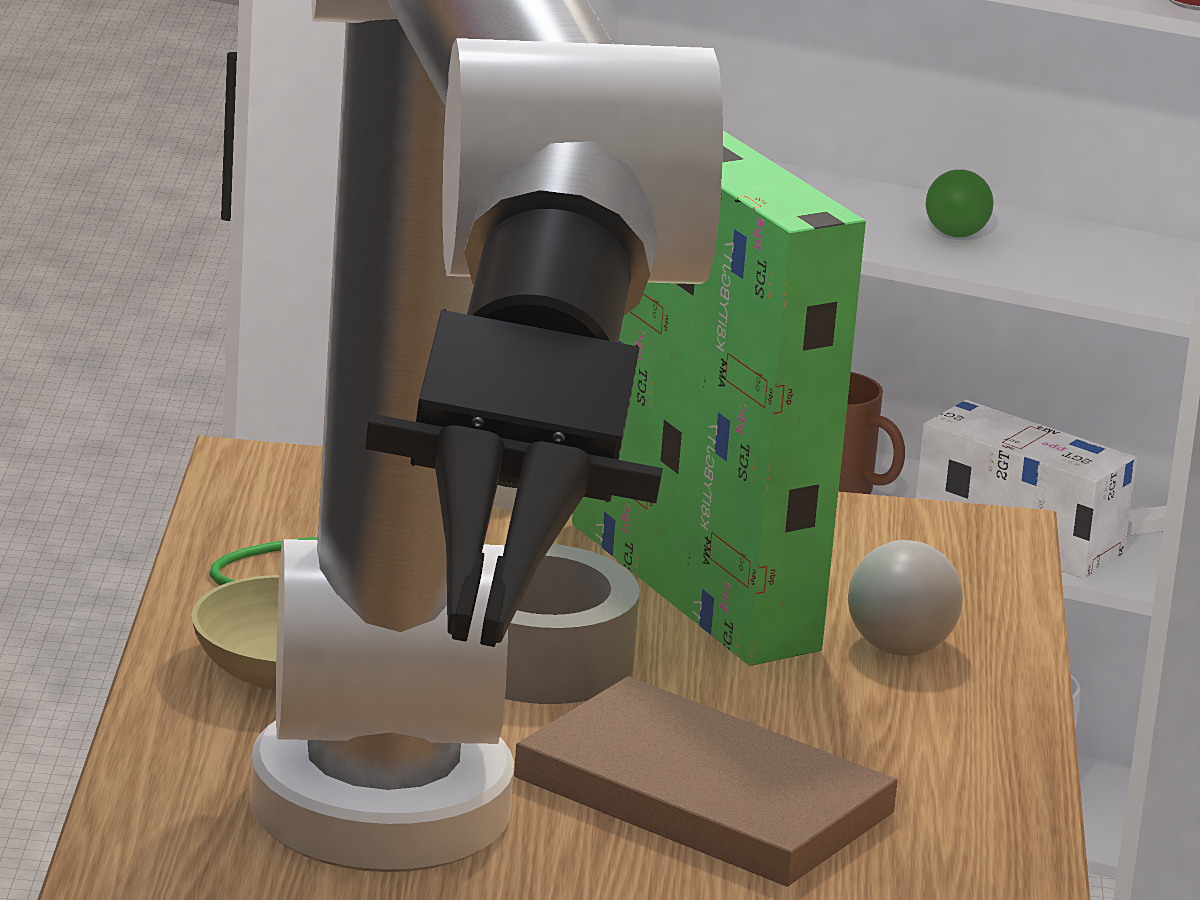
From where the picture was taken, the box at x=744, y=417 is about 2.50m away.
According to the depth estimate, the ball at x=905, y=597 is 2.53m from the camera.
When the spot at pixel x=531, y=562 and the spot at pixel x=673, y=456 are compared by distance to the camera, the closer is the spot at pixel x=531, y=562.
